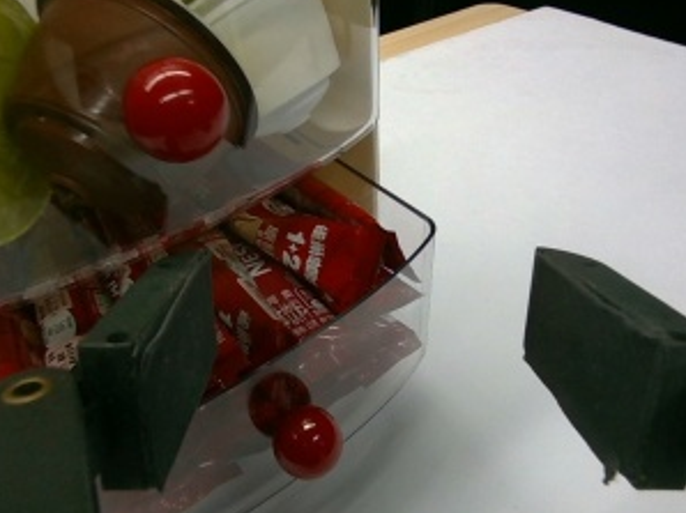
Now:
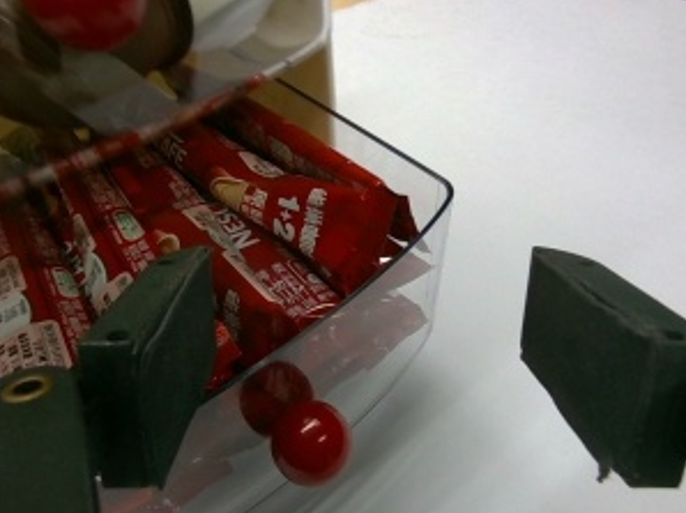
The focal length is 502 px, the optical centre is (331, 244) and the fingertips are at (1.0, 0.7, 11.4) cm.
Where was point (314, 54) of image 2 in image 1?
[363, 138]
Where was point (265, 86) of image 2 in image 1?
[319, 169]
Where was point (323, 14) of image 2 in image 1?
[373, 102]
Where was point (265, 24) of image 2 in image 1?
[319, 110]
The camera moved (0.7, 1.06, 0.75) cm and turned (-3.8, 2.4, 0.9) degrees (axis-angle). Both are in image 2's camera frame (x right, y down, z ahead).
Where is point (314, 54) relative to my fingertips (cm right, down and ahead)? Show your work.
Same point in image 1: (363, 138)
Lens distortion: small
Without the rotation = (363, 138) rotated by (3.8, -2.4, -0.9) degrees = (340, 103)
Parallax in y = 103 - 54 = 49 px
Pixels from centre = 103 - 244 = -141 px
Depth = (focal length * move down - pixels from centre * move ahead) / parallax = (502 * 1.06 - (-141) * 0.75) / 49 = (532.12 - (-105.75)) / 49 = 637.87 / 49 = 13.0 cm
Right of the camera = (x - centre x) * depth / focal length = (314 - 331) * 13.0 / 502 = -0.4 cm
Down from the camera = (y - centre y) * depth / focal length = (54 - 244) * 13.0 / 502 = -4.9 cm
Offset = (right, down, depth) - fingertips = (-0.4, -4.9, 13.0) - (1.0, 0.7, 11.4) = (-1.4, -5.6, 1.6) cm
Would the fingertips close on that exact spot? no
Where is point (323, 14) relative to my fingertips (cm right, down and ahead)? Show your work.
Same point in image 1: (373, 102)
Lens distortion: small
Without the rotation = (373, 102) rotated by (3.8, -2.4, -0.9) degrees = (350, 65)
Parallax in y = 65 - 14 = 51 px
Pixels from centre = 65 - 244 = -179 px
Depth = (focal length * move down - pixels from centre * move ahead) / parallax = (502 * 1.06 - (-179) * 0.75) / 51 = (532.12 - (-134.25)) / 51 = 666.37 / 51 = 13.1 cm
Right of the camera = (x - centre x) * depth / focal length = (323 - 331) * 13.1 / 502 = -0.2 cm
Down from the camera = (y - centre y) * depth / focal length = (14 - 244) * 13.1 / 502 = -6.0 cm
Offset = (right, down, depth) - fingertips = (-0.2, -6.0, 13.1) - (1.0, 0.7, 11.4) = (-1.2, -6.7, 1.7) cm
Would the fingertips close on that exact spot? no
